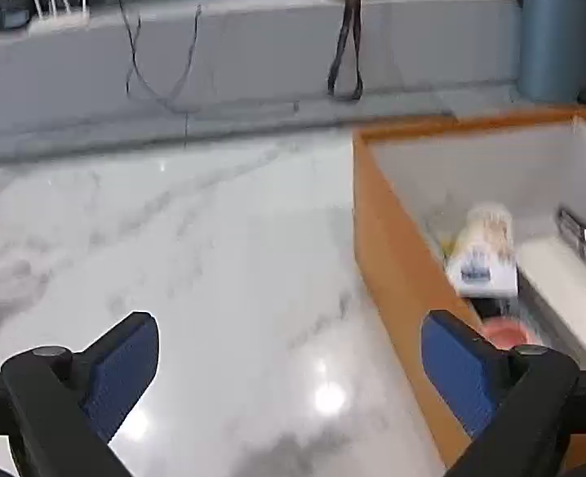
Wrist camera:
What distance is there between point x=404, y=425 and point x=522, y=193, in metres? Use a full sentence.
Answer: The straight-line distance between point x=404, y=425 and point x=522, y=193 is 0.258 m.
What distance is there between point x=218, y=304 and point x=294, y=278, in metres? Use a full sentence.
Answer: The straight-line distance between point x=218, y=304 and point x=294, y=278 is 0.068 m.
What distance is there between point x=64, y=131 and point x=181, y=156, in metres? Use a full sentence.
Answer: The straight-line distance between point x=64, y=131 and point x=181, y=156 is 1.246 m.
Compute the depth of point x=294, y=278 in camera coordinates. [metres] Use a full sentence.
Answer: Point x=294, y=278 appears at a camera distance of 0.512 m.
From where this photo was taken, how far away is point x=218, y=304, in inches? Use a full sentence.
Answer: Seen from the camera, point x=218, y=304 lies at a depth of 19.3 in.
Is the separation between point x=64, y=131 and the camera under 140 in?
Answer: Yes
